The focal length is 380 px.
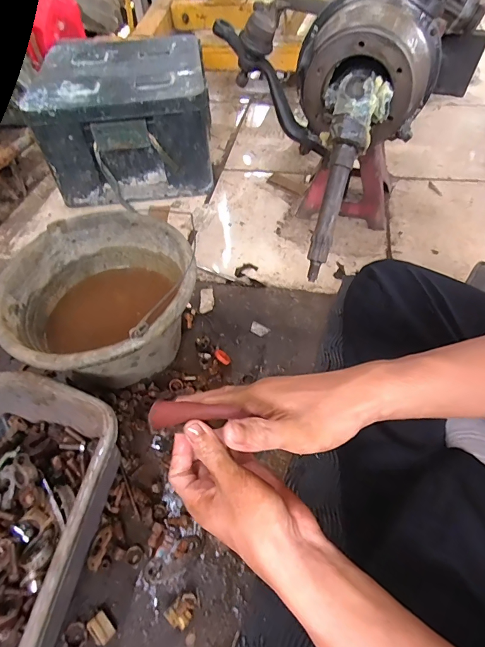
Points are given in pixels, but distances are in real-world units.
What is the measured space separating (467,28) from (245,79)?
2.653 feet

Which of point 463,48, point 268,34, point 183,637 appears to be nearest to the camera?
point 183,637

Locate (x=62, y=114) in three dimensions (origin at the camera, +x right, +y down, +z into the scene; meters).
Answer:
(-0.345, -0.399, 0.722)

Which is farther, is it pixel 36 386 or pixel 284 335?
pixel 284 335

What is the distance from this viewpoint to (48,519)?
1.340 ft

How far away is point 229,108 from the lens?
1.192m

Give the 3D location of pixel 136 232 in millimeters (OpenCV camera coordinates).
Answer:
(-157, -134, 560)

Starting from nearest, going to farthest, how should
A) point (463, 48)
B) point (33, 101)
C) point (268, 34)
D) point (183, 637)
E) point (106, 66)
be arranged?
point (183, 637) < point (268, 34) < point (33, 101) < point (106, 66) < point (463, 48)

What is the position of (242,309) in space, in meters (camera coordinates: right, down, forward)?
(-0.001, -0.024, 0.645)

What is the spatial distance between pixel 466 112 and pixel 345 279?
81.6 cm

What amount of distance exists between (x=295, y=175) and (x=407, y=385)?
2.561 feet

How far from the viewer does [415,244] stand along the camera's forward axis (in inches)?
29.35

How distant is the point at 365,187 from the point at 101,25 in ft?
4.694

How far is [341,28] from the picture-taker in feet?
1.504

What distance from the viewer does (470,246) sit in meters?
0.741

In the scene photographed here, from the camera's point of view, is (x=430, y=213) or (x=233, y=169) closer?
(x=430, y=213)

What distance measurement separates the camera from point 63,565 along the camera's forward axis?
33.7 centimetres

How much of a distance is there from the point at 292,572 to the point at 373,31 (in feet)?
1.834

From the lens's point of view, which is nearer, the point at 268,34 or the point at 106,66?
the point at 268,34

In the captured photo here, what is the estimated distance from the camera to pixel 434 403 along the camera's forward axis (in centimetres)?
27.9

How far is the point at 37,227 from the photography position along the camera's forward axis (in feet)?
2.783

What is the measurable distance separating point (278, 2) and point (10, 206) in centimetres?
72.8

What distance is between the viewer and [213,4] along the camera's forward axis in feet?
4.219
